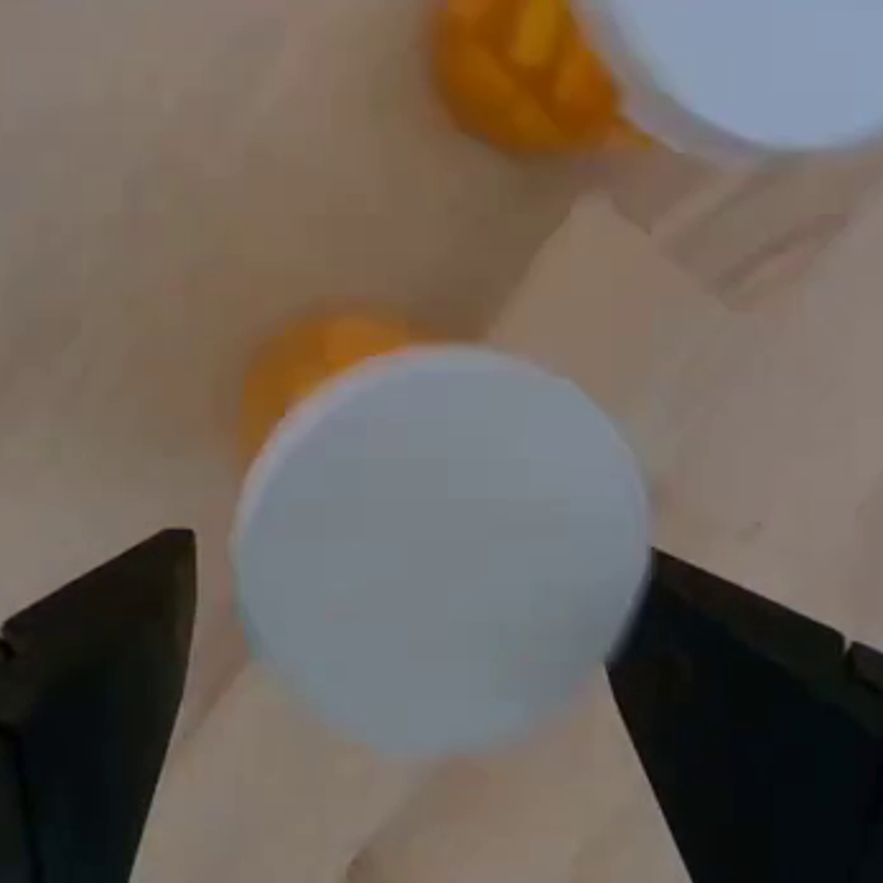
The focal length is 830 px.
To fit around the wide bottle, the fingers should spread 42 millimetres.
